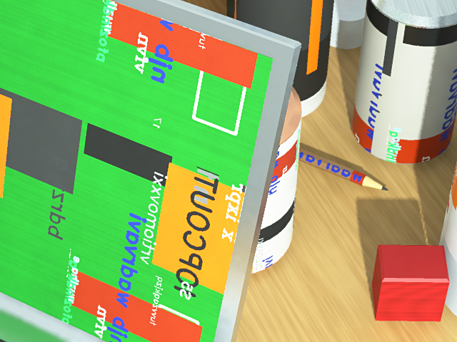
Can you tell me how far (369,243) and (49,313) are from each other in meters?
0.199

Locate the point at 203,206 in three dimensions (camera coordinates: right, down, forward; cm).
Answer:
(-1.2, 1.7, 58.8)

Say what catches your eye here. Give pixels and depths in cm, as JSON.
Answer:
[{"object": "cap", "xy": [348, 23], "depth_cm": 83.6}]

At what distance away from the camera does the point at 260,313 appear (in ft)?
2.265

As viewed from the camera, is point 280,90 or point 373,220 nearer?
point 280,90

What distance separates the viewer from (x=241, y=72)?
0.550m

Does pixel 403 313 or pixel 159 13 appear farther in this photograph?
pixel 403 313

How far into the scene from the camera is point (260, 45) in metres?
0.542

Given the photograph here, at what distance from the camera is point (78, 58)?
58.9 centimetres

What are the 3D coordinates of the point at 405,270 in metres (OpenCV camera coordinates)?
(0.098, 0.055, 0.664)

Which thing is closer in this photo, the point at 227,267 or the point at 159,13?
the point at 159,13

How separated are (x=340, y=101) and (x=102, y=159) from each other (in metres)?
0.256

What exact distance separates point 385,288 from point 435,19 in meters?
0.158

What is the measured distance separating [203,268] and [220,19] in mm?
131

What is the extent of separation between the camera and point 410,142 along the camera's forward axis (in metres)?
0.755

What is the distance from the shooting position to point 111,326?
645 mm

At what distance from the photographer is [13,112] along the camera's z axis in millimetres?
620

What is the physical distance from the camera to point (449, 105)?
743 millimetres
